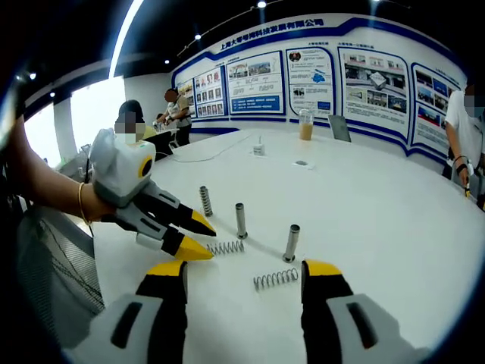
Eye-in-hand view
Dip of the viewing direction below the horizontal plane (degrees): 26 degrees
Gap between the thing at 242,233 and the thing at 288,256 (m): 0.066 m
